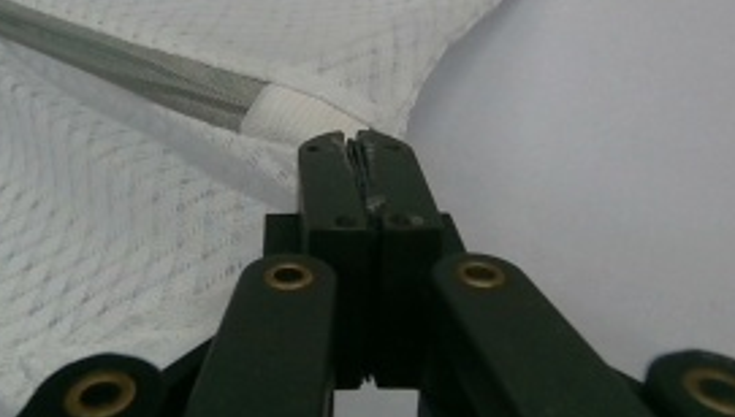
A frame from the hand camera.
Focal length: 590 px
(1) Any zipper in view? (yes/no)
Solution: Yes.
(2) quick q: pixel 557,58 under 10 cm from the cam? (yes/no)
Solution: No.
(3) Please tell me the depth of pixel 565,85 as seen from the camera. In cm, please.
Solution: 20.4 cm.
